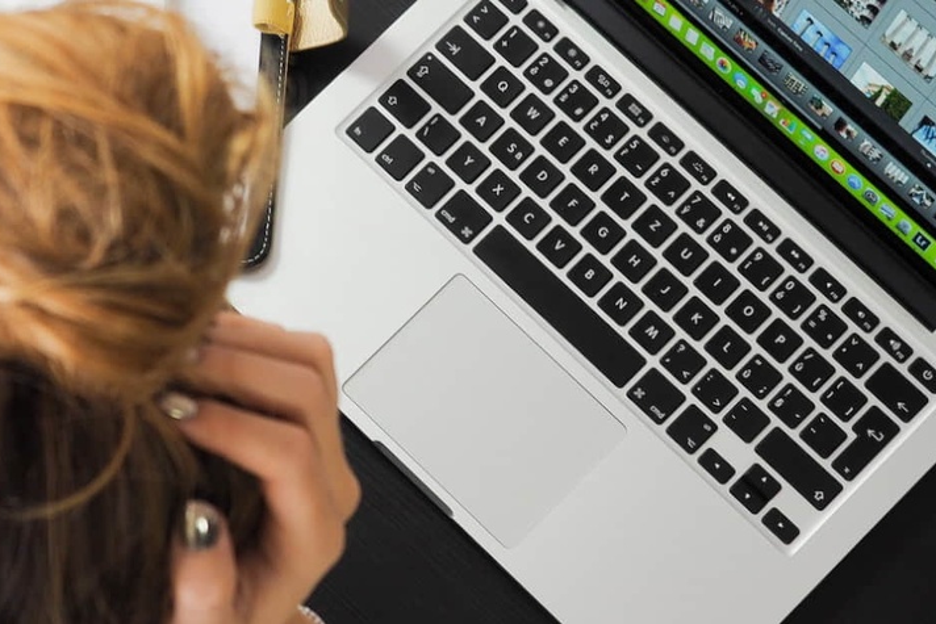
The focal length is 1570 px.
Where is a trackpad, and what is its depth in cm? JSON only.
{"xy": [485, 411], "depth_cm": 70.3}
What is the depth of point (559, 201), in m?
0.713
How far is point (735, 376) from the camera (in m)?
0.700
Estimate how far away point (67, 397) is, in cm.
40.6
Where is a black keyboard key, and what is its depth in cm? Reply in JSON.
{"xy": [561, 306], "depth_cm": 70.7}
